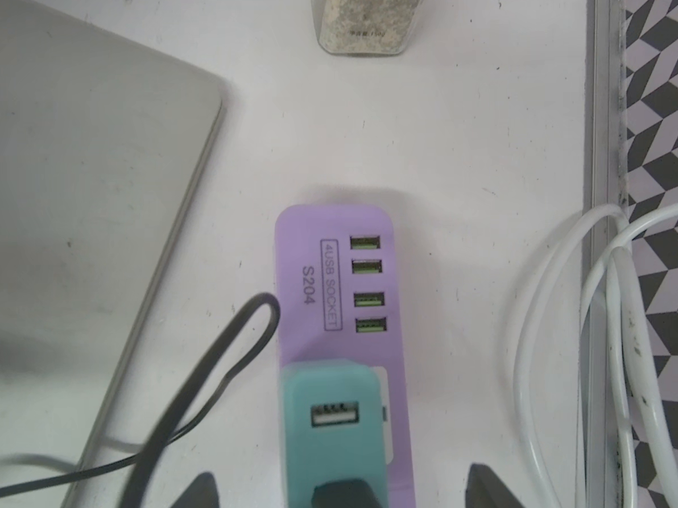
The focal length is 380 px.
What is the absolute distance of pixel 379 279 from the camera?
15.9cm

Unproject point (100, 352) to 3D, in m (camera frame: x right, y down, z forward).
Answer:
(-0.098, 0.038, 0.148)

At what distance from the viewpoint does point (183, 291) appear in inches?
6.71

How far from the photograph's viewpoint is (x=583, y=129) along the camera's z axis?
264 millimetres

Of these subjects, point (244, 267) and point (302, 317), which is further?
point (244, 267)

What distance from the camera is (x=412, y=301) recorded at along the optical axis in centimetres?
19.9

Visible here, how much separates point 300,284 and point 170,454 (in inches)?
3.43

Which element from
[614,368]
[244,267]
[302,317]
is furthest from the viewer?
[614,368]

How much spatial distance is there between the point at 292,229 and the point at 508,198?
5.50 inches

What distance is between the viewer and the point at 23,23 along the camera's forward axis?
17.6 centimetres

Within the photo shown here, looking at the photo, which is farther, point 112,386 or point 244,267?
point 244,267

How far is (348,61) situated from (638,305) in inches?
8.06

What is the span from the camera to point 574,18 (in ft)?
0.941

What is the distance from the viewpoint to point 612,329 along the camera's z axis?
231 millimetres

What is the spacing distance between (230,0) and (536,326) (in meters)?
0.233

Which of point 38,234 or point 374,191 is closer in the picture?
point 38,234

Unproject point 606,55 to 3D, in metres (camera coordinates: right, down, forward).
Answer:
(0.189, -0.132, 0.294)

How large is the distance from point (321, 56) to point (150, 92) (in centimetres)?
9.4

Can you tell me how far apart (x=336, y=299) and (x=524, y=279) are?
0.124 m

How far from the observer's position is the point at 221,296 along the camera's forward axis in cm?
17.4

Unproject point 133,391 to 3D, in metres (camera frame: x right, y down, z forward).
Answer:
(-0.088, 0.055, 0.154)

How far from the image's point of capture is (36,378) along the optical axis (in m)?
0.140

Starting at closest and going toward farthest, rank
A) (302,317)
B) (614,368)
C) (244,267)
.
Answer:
(302,317) < (244,267) < (614,368)
